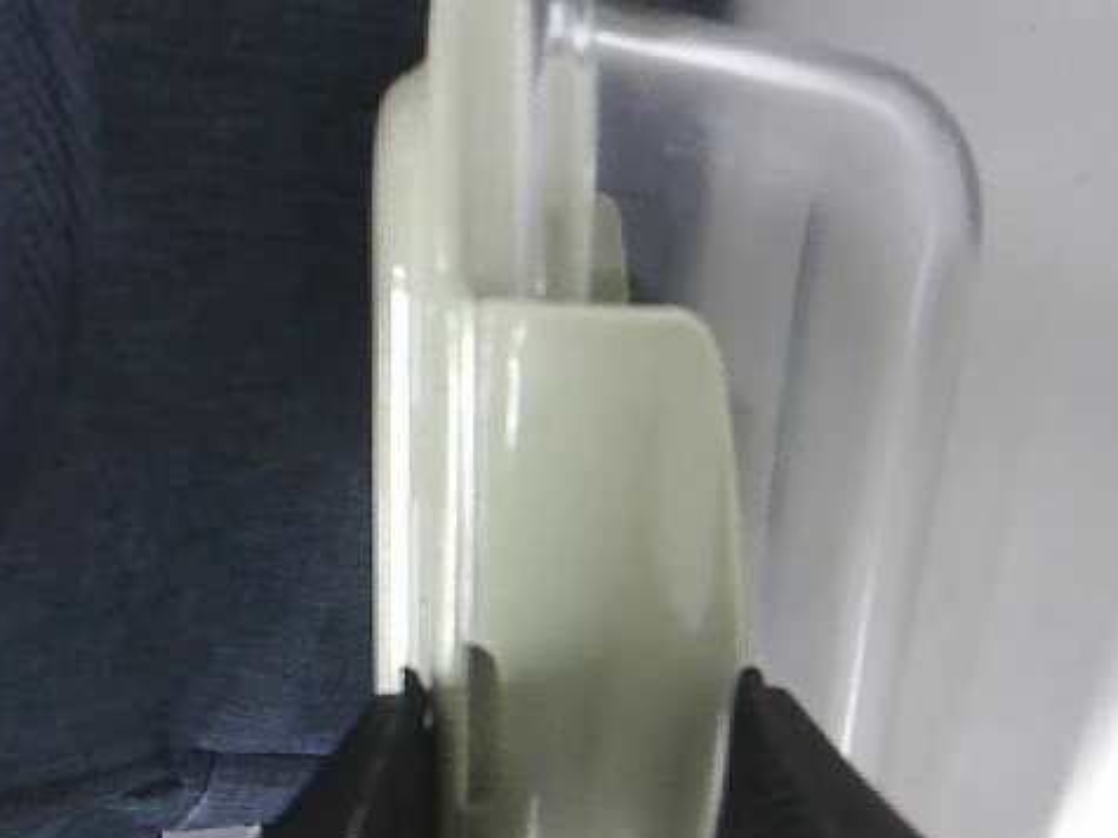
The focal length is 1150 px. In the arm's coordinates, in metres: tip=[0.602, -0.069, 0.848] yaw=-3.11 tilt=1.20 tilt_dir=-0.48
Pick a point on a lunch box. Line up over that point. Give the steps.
Lunch box: at (584, 589)
Where the gripper would land: (1045, 725)
Gap right in the image: about 0.018 m, ignoring height (the point only appears left of the landing spot because of the viewpoint)
Gap up in the image: about 0.018 m
Image right, in the arm's axes = (cos(yaw), sin(yaw)) = (cos(-3.11), sin(-3.11)) = (-1.000, -0.032)
Image up, in the arm's axes = (-sin(yaw), cos(yaw)) = (0.032, -1.000)
Move = gap right * image right + gap up * image up = 0.018 * (-1.000, -0.032) + 0.018 * (0.032, -1.000) = (-0.017, -0.019) m
New position = tip + move = (0.602, -0.069) + (-0.017, -0.019) = (0.585, -0.088) m
Length of the move = sqrt((-0.017)^2 + (-0.019)^2) = 0.025 m
Lined up before the move (within 0.02 m)? 0.025 >= 0.02, so no
